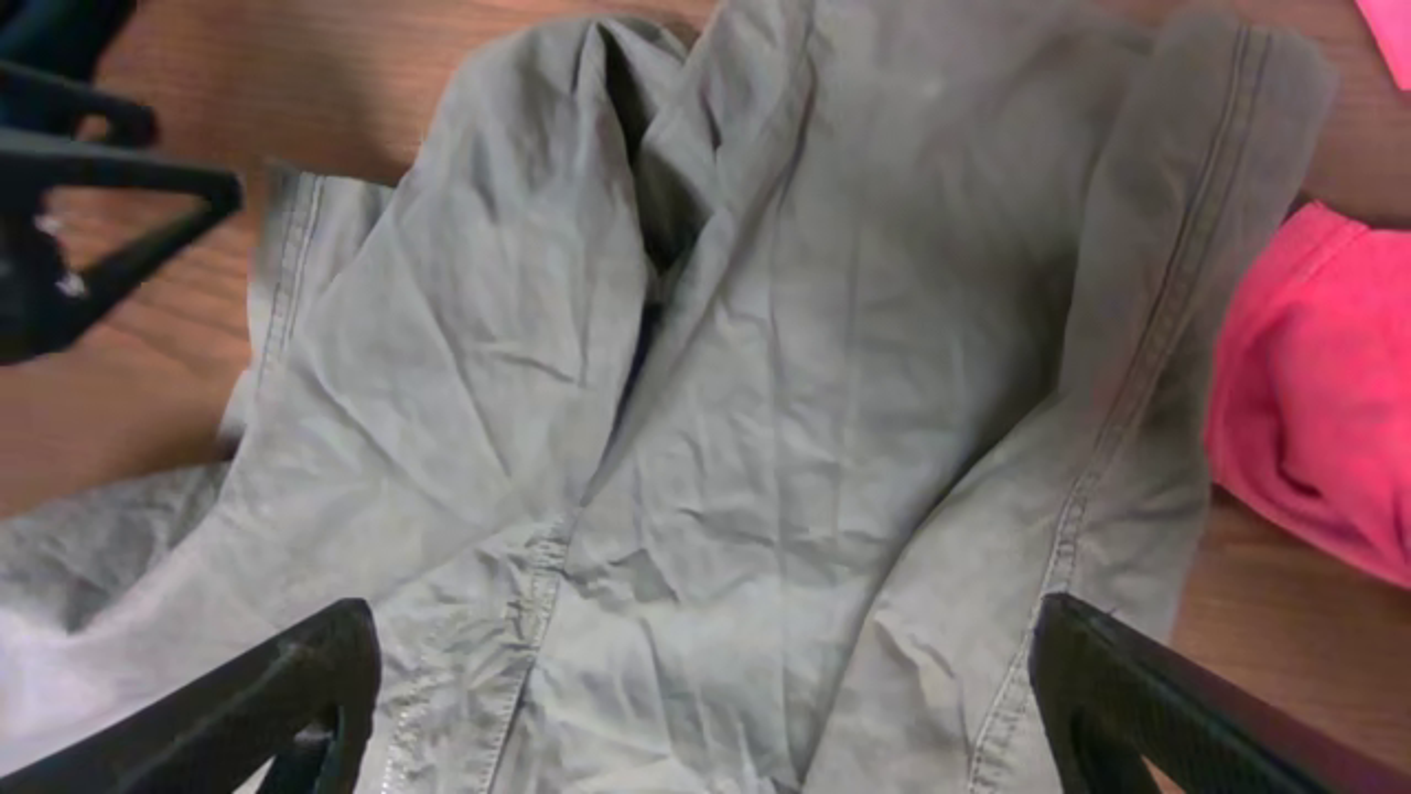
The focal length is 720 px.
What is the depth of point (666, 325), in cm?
29.0
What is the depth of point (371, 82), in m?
0.330
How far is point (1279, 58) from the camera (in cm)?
24.5
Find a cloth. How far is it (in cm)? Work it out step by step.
Position in the image: (1310, 400)
Edge pixels: (1308, 206), (1308, 541)
Size in the image = 541 − 206 = 335 px
Real size ≈ 11.9 cm
Depth = focal length × real size ÷ size in the image = 720 × 11.9 ÷ 335 = 25.6 cm
